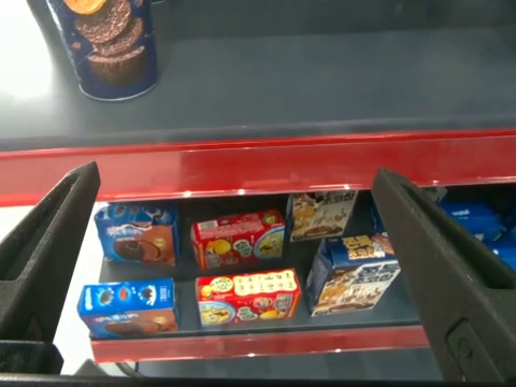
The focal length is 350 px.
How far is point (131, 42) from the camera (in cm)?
24.2
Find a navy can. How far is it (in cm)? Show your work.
Position in the image: (105, 26)
Opposite edges: (67, 51), (154, 44)
Size in the image = √((154 − 67)² + (51 − 44)²) = 87 px
Physical size ≈ 6.1 cm
Depth = focal length × physical size / size in the image = 350 × 6.1 / 87 = 24.5 cm
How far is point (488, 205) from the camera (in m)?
0.562
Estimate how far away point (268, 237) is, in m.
0.577
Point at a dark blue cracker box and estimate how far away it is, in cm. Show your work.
Position in the image: (127, 310)
Opposite edges: (78, 313), (175, 305)
Size in the image = √((175 − 78)² + (313 − 305)²) = 97 px
Physical size ≈ 13.3 cm
Depth = focal length × physical size / size in the image = 350 × 13.3 / 97 = 48.0 cm
